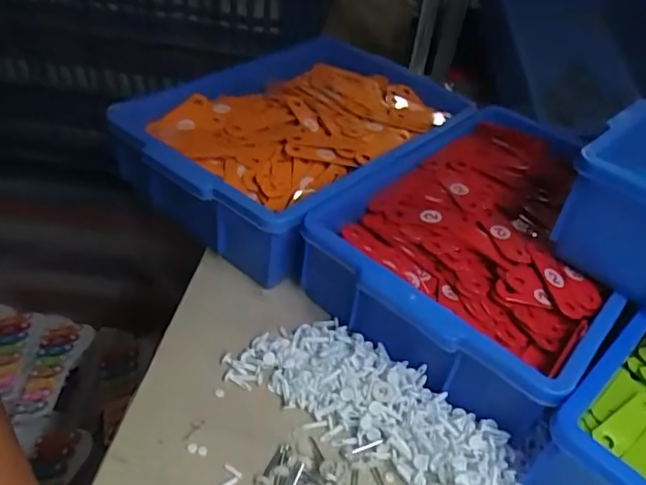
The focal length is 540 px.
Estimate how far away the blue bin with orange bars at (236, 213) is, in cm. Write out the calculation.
Edge pixels: (203, 244), (399, 64)
Actual size ≈ 30.1 cm
Size in pixels = sqrt((399 - 203)^2 + (244 - 64)^2) = 266 px
Distance = focal length * actual size / size in pixels = 540 * 30.1 / 266 = 61.1 cm
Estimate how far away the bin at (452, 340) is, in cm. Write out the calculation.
Edge pixels: (324, 201), (576, 386)
Actual size ≈ 30.3 cm
Size in pixels = sqrt((576 - 324)^2 + (386 - 201)^2) = 313 px
Distance = focal length * actual size / size in pixels = 540 * 30.3 / 313 = 52.3 cm
